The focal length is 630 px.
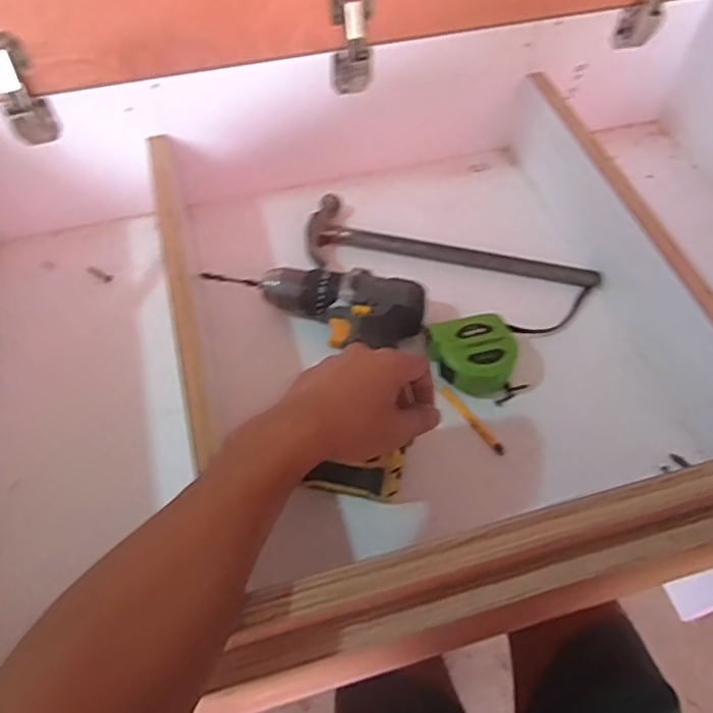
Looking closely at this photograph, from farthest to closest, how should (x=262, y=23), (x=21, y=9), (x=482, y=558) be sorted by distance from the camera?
(x=262, y=23) → (x=21, y=9) → (x=482, y=558)

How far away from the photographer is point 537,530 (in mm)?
368

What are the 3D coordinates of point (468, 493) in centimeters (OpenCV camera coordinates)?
(9.9, 12.1, 55.4)

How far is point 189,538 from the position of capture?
1.034 ft

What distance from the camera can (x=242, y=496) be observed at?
34.1cm

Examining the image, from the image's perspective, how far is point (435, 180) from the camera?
0.763m

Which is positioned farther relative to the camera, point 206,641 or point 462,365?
point 462,365

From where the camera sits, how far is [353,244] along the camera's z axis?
67.5 centimetres

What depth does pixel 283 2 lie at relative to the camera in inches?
22.60

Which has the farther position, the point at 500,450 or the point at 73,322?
the point at 73,322

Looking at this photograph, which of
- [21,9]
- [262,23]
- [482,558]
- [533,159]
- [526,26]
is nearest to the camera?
[482,558]

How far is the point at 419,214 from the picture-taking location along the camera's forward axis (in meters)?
0.736

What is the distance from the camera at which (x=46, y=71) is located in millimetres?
562

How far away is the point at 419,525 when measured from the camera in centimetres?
52.2

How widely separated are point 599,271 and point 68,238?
58.2cm

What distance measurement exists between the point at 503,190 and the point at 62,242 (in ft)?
1.687

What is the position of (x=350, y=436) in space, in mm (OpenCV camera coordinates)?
(-4, 50, 395)

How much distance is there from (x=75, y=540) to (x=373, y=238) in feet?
1.389

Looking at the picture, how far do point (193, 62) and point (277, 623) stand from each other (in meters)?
0.509

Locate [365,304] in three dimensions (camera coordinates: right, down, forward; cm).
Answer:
(0.8, -4.9, 58.8)

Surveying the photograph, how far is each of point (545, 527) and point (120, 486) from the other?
0.465 meters

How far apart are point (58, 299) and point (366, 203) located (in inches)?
13.88
